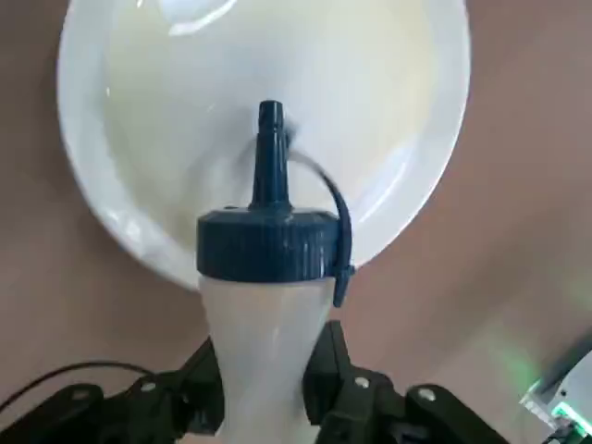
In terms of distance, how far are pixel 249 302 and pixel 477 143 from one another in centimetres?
19.7

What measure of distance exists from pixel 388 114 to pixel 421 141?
0.98 inches

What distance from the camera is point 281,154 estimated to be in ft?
0.394

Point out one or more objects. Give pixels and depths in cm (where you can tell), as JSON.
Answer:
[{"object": "white IKEA plate", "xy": [185, 112], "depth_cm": 15.1}, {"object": "transparent sauce bottle", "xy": [263, 320]}]

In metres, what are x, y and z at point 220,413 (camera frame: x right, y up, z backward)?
(-0.024, -0.058, -0.111)

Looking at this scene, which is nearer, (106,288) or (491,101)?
(106,288)

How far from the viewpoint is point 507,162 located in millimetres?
250

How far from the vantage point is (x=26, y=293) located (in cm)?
16.6

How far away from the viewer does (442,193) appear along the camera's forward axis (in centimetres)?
24.0

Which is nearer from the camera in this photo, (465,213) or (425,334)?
(465,213)

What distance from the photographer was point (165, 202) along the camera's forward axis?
0.535 feet

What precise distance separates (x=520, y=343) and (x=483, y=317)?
0.107m

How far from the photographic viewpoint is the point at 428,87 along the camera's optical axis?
0.594 feet

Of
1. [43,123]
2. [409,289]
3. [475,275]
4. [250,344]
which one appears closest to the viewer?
[250,344]

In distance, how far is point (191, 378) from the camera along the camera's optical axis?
0.354 feet

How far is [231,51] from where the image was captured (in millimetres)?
147

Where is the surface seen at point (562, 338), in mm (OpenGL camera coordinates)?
(333, -142, -447)

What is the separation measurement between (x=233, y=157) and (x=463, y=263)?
0.695 ft
